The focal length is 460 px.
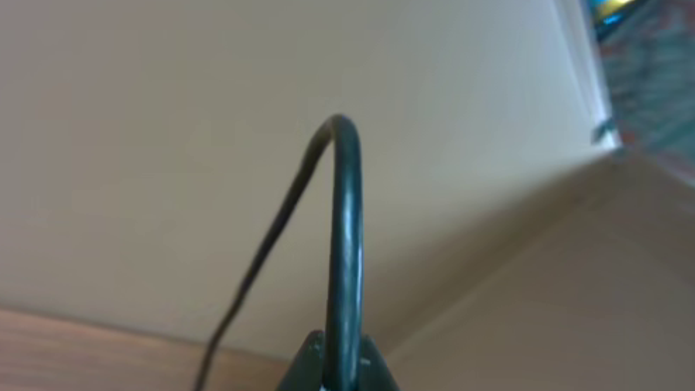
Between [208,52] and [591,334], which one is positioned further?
[591,334]

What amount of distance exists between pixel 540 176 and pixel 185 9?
68.5 centimetres

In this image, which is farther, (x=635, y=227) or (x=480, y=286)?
(x=480, y=286)

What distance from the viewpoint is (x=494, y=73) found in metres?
0.628

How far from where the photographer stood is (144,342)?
0.664 m

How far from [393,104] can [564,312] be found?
1.913ft

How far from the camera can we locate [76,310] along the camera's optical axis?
59.6 centimetres

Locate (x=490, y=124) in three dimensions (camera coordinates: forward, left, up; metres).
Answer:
(0.693, -0.216, 0.108)

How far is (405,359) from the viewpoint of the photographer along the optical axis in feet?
3.427

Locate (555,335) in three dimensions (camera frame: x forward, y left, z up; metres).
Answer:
(0.881, -0.401, -0.270)

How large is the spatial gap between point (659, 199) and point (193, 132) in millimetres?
847

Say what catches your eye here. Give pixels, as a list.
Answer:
- black cable (345, 221)

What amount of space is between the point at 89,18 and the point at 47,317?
0.395m

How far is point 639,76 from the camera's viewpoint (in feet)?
7.412

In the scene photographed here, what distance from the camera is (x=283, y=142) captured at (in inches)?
21.86

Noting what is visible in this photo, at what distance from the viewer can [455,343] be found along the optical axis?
3.244 feet

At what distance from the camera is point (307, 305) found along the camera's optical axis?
806 mm

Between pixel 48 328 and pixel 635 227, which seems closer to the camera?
pixel 48 328
